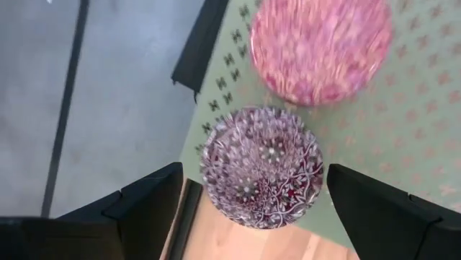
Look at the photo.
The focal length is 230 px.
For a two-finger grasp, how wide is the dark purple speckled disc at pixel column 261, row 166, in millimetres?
58mm

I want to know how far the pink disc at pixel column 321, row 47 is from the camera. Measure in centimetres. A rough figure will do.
10cm

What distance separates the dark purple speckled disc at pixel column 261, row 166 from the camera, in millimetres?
106mm

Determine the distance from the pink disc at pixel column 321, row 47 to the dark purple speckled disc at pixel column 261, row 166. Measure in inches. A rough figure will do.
2in

